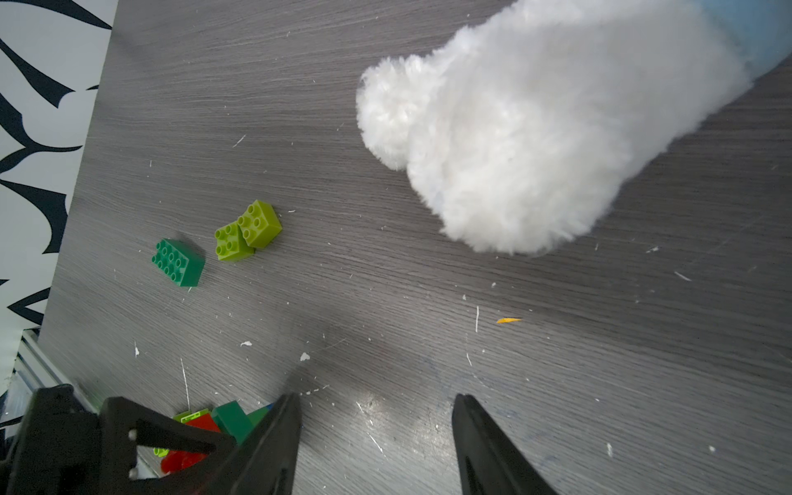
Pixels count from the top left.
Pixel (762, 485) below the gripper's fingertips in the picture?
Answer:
yes
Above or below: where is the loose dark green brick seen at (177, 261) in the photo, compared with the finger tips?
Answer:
above
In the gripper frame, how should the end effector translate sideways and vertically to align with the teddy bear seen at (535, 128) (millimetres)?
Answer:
right by 35 and up by 83
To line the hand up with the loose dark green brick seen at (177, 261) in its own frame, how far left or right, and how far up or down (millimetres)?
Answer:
left by 236 and down by 66
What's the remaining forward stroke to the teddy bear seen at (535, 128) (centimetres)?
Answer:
0.7
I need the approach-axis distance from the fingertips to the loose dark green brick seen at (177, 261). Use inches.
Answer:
8.5
